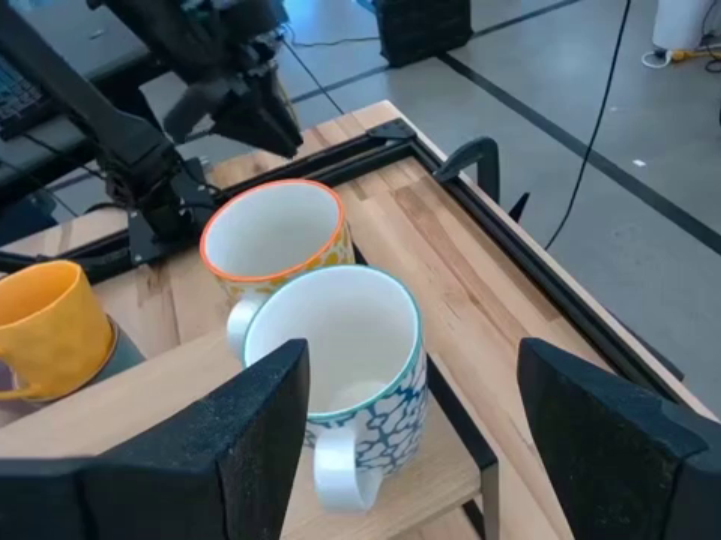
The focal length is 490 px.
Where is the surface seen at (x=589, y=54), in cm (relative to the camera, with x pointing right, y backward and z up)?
(113.8, -238.7, 106.9)

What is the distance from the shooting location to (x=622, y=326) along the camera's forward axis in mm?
461

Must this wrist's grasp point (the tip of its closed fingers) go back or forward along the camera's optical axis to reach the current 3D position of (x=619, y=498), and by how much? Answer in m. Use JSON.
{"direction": "back", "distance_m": 0.039}

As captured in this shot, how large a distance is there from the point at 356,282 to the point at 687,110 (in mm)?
2233

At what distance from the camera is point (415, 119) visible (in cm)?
225.2

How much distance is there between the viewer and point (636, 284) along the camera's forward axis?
139.7 centimetres

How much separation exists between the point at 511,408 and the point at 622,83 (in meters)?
2.208

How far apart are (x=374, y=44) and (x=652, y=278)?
2.177 meters

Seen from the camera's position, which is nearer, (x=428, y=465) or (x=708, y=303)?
(x=428, y=465)

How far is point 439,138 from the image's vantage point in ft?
6.925

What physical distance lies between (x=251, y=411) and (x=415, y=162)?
706 mm

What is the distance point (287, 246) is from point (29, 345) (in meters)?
0.240

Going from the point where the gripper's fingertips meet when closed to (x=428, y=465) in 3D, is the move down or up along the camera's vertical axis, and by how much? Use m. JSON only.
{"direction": "down", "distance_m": 0.094}

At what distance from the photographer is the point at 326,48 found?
298.6 centimetres

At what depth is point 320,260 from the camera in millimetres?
262

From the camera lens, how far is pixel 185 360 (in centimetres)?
37.9

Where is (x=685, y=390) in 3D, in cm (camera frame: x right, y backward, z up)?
(27.7, -40.5, -10.3)

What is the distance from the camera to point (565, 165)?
1832 mm

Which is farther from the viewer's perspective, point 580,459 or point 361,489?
point 361,489

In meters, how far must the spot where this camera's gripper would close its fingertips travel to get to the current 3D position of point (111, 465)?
0.077

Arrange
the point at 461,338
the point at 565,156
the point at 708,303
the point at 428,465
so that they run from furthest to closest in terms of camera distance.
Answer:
the point at 565,156 → the point at 708,303 → the point at 461,338 → the point at 428,465

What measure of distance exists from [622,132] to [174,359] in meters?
2.018

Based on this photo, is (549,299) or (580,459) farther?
(549,299)

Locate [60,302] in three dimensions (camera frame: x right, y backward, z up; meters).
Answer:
(-0.236, -0.390, -0.026)

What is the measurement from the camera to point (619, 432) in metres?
0.070

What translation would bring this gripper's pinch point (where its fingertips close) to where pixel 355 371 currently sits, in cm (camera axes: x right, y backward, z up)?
(-1.6, -14.1, -3.3)

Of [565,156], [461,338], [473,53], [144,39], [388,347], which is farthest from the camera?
[473,53]
